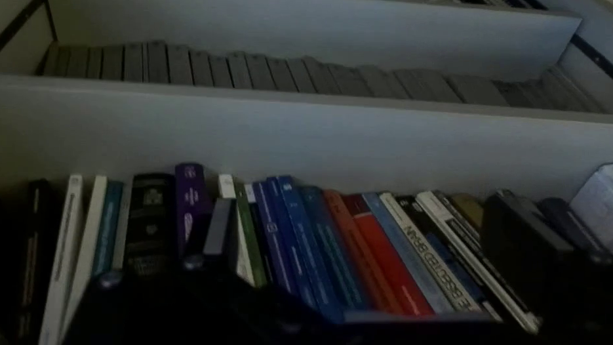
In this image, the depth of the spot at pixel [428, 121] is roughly 22 in.
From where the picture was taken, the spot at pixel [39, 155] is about 21 in away.
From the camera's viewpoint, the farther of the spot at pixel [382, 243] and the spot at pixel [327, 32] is the spot at pixel [327, 32].
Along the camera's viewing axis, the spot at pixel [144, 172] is 22 in out.
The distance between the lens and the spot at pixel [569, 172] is 25 in.
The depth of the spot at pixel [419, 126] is 22 in.
